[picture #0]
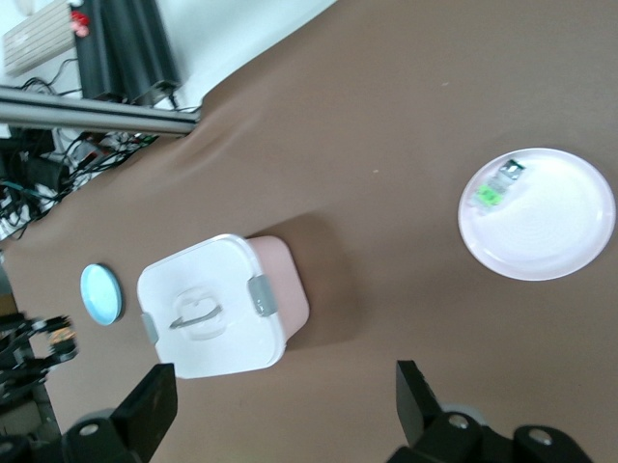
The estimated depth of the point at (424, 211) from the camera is 23.6 inches.
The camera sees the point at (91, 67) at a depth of 34.7 inches.
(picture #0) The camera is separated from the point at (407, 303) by 25.1 inches.
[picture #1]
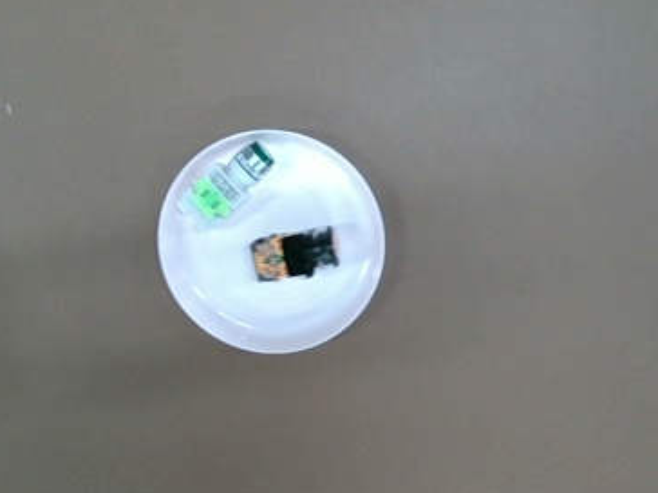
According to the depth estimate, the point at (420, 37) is 22.0 inches from the camera.
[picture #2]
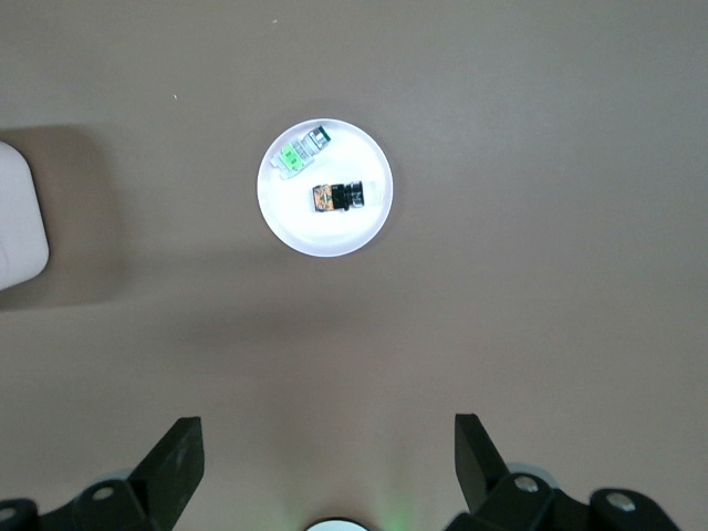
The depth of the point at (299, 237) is 23.8 inches.
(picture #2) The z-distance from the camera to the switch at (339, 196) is 22.5 inches.
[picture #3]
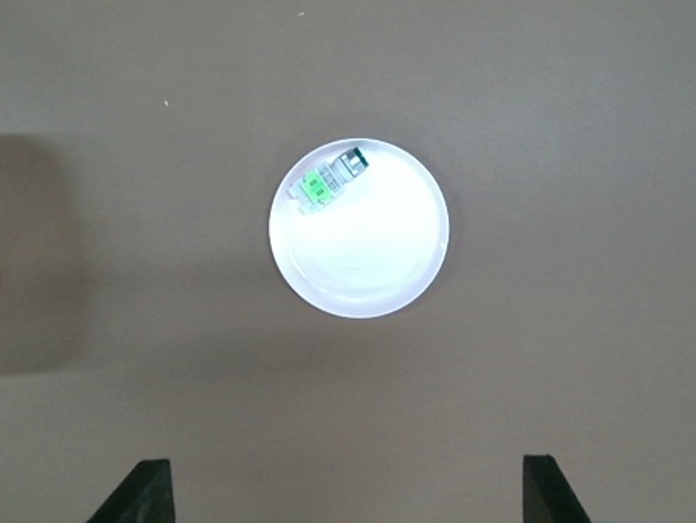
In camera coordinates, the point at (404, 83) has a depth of 23.8 inches.
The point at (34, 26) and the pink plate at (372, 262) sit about 16.7 inches from each other.
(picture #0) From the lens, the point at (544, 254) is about 20.5 inches away.
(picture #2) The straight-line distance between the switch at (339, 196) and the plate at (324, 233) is 2.4 inches.
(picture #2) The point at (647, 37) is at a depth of 21.4 inches.
